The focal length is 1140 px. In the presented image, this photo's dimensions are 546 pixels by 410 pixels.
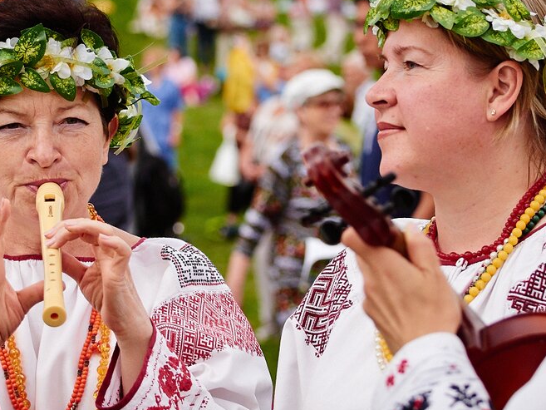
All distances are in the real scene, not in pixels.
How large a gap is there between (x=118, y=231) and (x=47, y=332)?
0.36 meters

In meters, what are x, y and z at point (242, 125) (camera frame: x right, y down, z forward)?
(-0.33, -0.85, 12.04)

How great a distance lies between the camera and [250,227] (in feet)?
25.4

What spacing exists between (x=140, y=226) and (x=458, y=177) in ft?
16.9

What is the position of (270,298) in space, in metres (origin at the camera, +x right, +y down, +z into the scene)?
(-0.02, 0.72, 8.79)

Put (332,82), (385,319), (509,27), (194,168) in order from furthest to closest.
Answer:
(194,168) > (332,82) > (509,27) > (385,319)

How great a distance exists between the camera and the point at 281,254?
7.58m

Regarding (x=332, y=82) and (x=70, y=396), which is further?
(x=332, y=82)

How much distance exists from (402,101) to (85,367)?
3.64 feet

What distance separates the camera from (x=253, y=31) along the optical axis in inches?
989

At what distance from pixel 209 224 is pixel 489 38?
1085 centimetres

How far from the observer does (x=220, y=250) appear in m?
12.5

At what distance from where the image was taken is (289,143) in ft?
24.5

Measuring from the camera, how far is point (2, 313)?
2.81 meters

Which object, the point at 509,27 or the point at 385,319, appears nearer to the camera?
the point at 385,319

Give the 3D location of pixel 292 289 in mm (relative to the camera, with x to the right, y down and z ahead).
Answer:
(130, 554, 7499)

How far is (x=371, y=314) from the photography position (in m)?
2.20

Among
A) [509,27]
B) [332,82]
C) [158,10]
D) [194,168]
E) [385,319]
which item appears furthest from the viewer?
[158,10]

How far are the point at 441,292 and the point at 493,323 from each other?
0.17 meters

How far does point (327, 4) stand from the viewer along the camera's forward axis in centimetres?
2616

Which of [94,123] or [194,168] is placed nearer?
[94,123]

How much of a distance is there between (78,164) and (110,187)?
9.28 ft

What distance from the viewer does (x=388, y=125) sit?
9.68 ft
